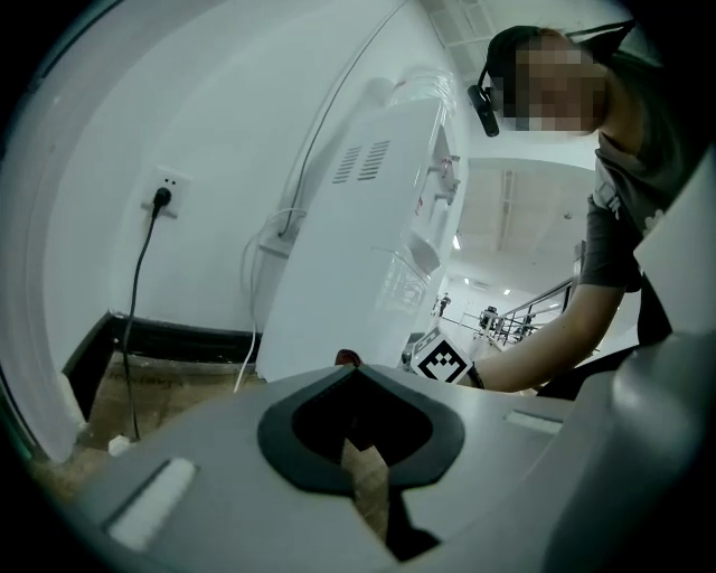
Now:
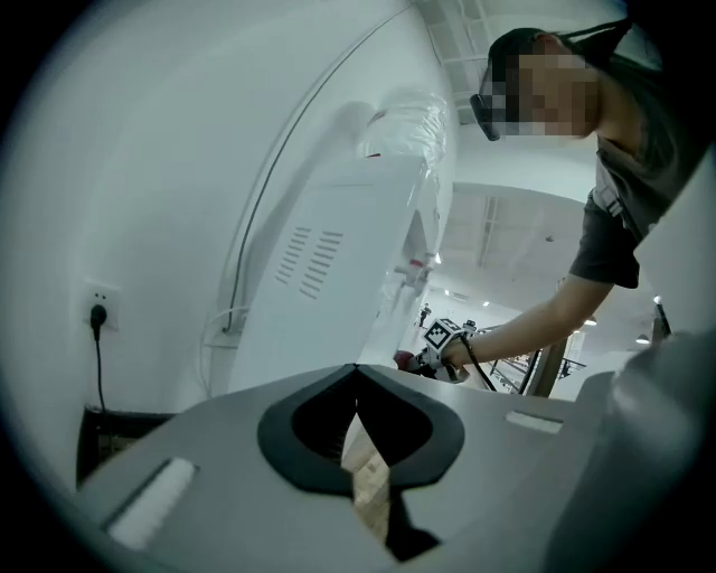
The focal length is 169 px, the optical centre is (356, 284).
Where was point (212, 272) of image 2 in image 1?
[277, 179]
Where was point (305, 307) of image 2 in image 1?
[366, 186]
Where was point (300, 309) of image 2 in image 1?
[360, 189]
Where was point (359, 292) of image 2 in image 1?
[410, 163]
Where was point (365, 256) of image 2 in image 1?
[410, 146]
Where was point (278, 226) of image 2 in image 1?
[329, 156]
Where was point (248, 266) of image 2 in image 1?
[306, 182]
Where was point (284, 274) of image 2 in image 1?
[342, 177]
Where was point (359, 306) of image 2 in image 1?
[411, 170]
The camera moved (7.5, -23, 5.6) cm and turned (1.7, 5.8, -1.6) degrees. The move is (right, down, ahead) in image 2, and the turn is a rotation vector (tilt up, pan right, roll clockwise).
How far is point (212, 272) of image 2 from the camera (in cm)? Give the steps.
Match in image 1: (277, 179)
Lens distortion: too large to triangulate
Depth by eye ≈ 28.9 cm
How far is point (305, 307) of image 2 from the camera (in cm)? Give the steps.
Match in image 1: (366, 186)
Lens distortion: too large to triangulate
Depth by eye ≈ 27.1 cm
